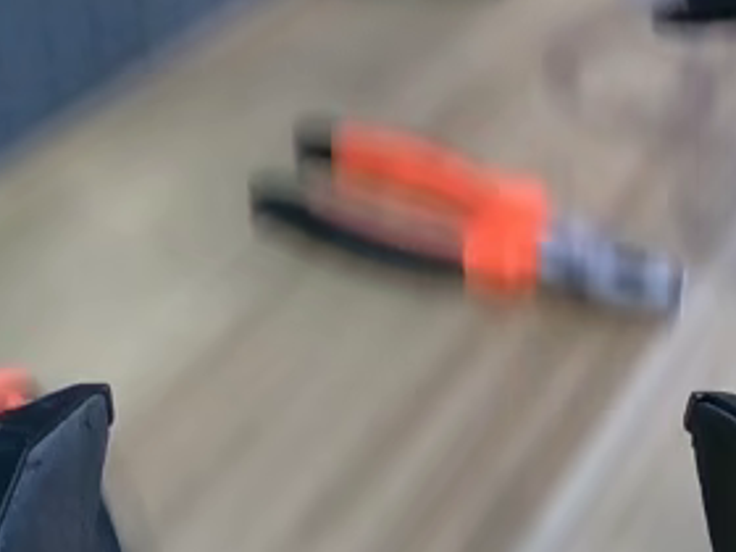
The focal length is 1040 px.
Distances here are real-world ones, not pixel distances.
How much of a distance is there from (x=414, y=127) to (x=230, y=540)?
0.669ft

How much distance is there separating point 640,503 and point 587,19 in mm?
270

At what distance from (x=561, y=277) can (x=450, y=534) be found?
0.360 ft

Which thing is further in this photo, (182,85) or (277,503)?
(182,85)

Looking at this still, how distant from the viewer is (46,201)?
0.379 meters

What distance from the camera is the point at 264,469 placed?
0.310 meters

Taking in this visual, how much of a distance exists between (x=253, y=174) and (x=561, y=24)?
0.609 ft

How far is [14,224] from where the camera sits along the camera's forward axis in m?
0.369

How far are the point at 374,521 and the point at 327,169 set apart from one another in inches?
6.05

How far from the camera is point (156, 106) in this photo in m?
0.423

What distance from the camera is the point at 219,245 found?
37.3cm

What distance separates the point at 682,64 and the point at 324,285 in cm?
22.6

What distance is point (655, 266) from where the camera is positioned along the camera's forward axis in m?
0.368

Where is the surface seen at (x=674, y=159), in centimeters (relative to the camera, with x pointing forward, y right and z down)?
(44.1, 12.6, -4.8)

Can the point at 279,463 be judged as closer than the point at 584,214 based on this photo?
Yes

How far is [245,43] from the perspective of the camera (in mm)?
460

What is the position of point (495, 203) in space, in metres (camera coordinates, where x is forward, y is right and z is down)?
(0.380, 0.045, -0.025)

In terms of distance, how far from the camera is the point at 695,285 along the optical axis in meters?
0.389

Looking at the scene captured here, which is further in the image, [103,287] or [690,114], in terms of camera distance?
[690,114]

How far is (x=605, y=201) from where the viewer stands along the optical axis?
416 millimetres

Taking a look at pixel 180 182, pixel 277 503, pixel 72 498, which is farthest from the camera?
pixel 180 182

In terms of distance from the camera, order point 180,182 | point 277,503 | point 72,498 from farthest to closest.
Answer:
point 180,182
point 277,503
point 72,498

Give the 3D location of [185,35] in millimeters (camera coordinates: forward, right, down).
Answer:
(447, -78, -101)
